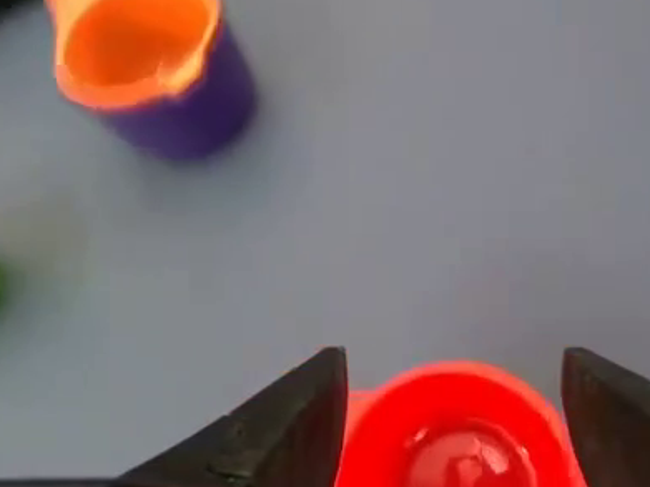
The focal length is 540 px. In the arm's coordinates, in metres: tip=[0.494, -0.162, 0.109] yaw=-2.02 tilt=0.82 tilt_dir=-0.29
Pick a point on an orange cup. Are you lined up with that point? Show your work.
Orange cup: pixel (137, 32)
Where the gripper would land if it went straight down: (481, 446)
Error right in the picture ≈ -0.158 m
Error up in the picture ≈ 0.196 m
Picture right, in the arm's axes = (cos(yaw), sin(yaw)) = (cos(-2.02), sin(-2.02)) = (-0.434, -0.901)
Picture up, in the arm's axes = (-sin(yaw), cos(yaw)) = (0.901, -0.434)
Move = error right × picture right + error up × picture up = -0.158 × (-0.434, -0.901) + 0.196 × (0.901, -0.434) = (0.245, 0.057) m
Goal = tip + move = (0.494, -0.162) + (0.245, 0.057) = (0.739, -0.105) m
Length of the move = √(0.245² + 0.057²) = 0.252 m
Lined up (within 0.02 m)? 0.252 ≥ 0.02, so no
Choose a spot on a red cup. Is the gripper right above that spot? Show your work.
Red cup: pixel (451, 481)
Where the gripper would land if it went straight down: (481, 446)
Error right in the picture ≈ -0.012 m
Error up in the picture ≈ -0.011 m
Picture right, in the arm's axes = (cos(yaw), sin(yaw)) = (cos(-2.02), sin(-2.02)) = (-0.434, -0.901)
Picture up, in the arm's axes = (-sin(yaw), cos(yaw)) = (0.901, -0.434)
Move = error right × picture right + error up × picture up = -0.012 × (-0.434, -0.901) + (-0.011) × (0.901, -0.434) = (-0.005, 0.016) m
Goal = tip + move = (0.494, -0.162) + (-0.005, 0.016) = (0.489, -0.146) m
Length of the move = √((-0.005)² + 0.016²) = 0.017 m
Lined up (within 0.02 m)? 0.017 < 0.02, so yes
